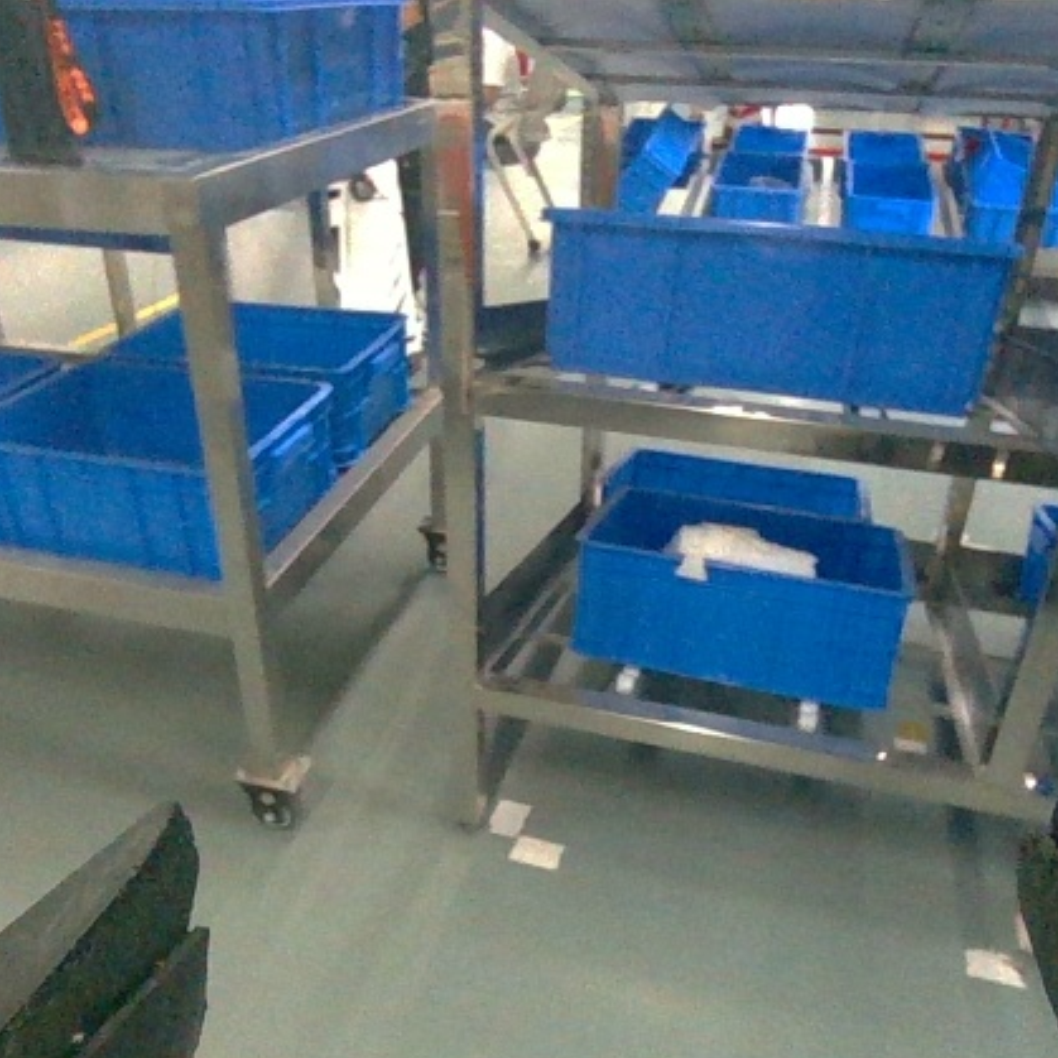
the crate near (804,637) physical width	40.8 centimeters
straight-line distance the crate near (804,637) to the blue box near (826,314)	42.3 centimeters
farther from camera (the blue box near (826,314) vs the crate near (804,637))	The crate
